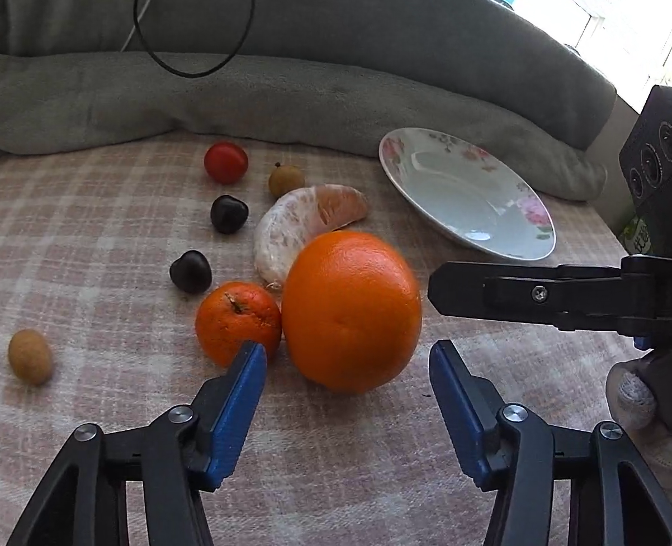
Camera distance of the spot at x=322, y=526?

0.117 metres.

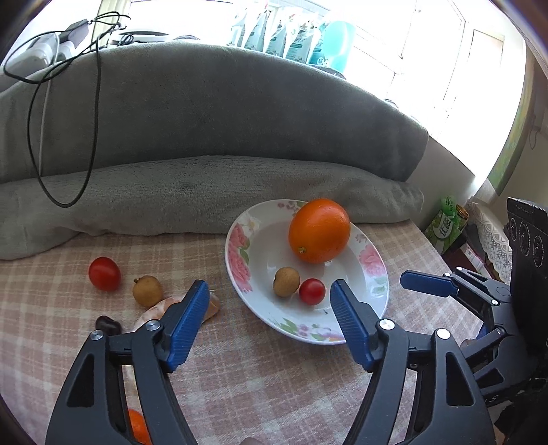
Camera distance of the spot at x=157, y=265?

0.187 metres.

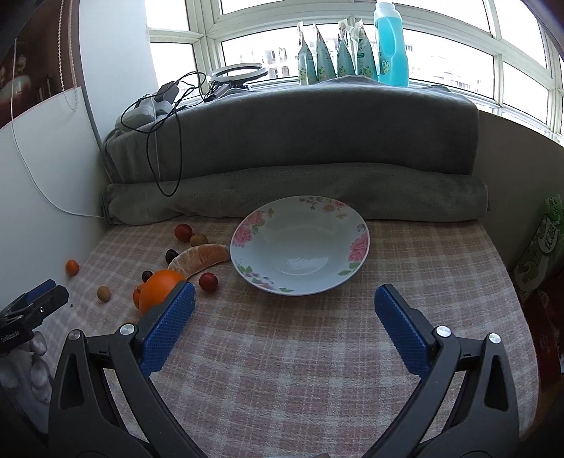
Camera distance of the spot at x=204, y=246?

0.299 metres.

